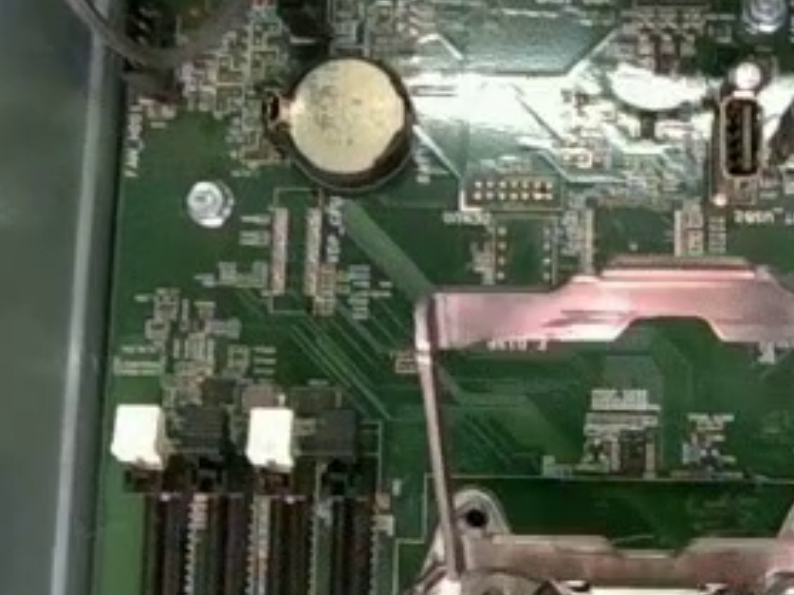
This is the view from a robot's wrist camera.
<question>Can you see a coin battery? Write 1 for yes and 0 for no.</question>
<answer>1</answer>
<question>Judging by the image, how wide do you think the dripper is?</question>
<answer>The camera can't see the dripper from here.</answer>
